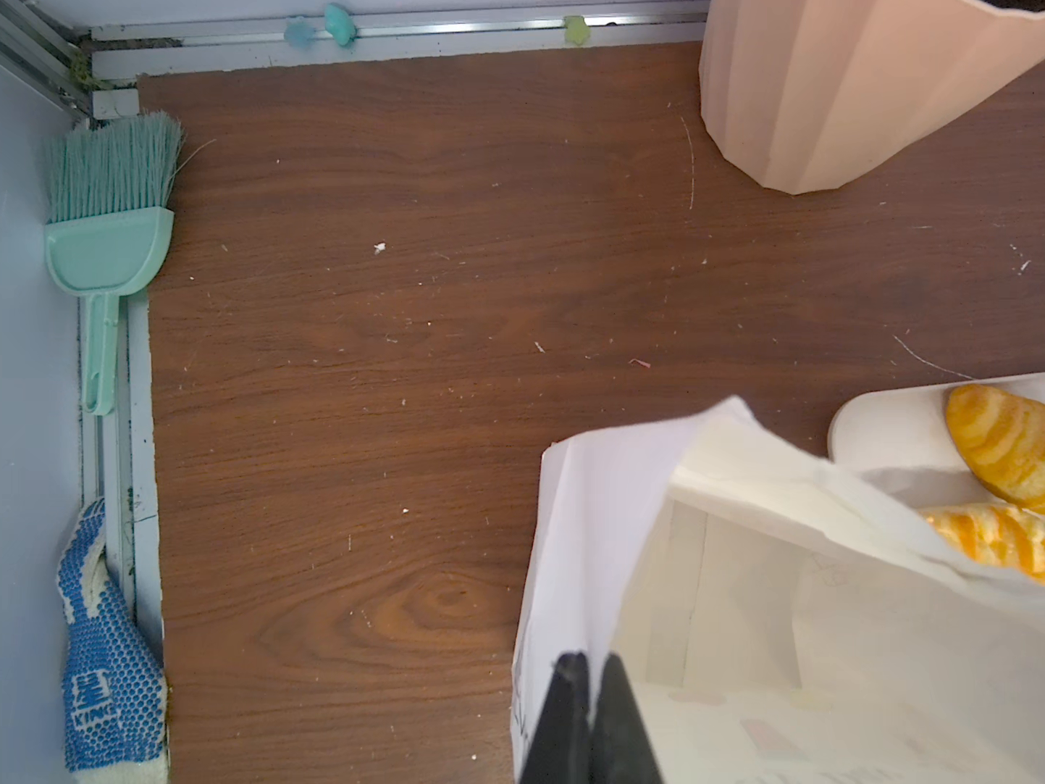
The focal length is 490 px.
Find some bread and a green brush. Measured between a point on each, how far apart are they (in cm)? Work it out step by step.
Bread: pixel (1033, 453), depth ≈ 30.8 cm
Green brush: pixel (111, 169), depth ≈ 35.5 cm
Difference across the image ≈ 65.7 cm
Depth difference = 35.5 - 30.8 = 4.7 cm
Total distance = sqrt(difference across the image^2 + depth difference^2) = sqrt(65.7^2 + 4.7^2) = 65.9 cm
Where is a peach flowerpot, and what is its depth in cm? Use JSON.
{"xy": [849, 54], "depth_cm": 23.3}
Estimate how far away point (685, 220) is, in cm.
38.0
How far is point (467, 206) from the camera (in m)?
0.37
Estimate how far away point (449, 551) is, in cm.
33.5
